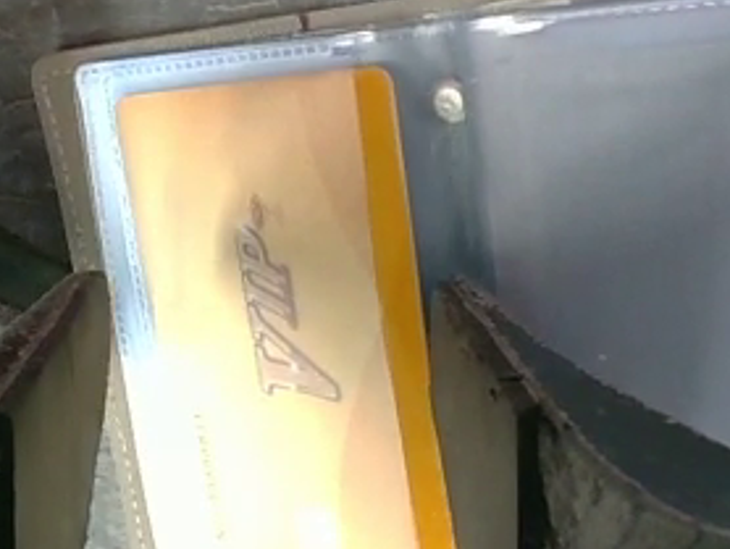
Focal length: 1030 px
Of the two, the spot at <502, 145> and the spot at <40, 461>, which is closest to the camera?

The closer one is the spot at <40, 461>.

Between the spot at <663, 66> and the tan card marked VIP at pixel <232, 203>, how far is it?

About 2.7 inches.

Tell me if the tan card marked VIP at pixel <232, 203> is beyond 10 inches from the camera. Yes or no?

No.

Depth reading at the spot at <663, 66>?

5.3 inches or so.

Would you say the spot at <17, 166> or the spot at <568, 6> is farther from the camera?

The spot at <17, 166>.

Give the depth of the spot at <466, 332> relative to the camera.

Close to 4.9 inches.

